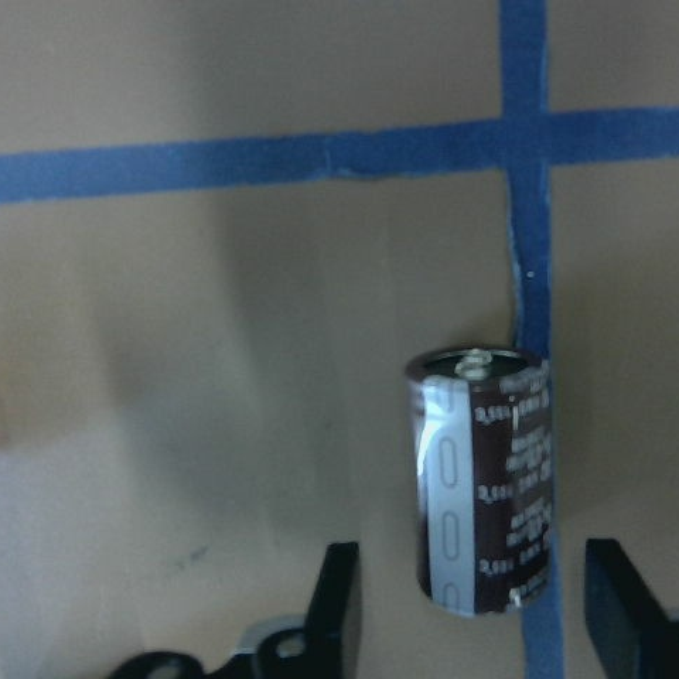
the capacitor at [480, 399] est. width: 28 millimeters
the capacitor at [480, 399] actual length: 54 millimeters
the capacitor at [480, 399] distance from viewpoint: 123 millimeters
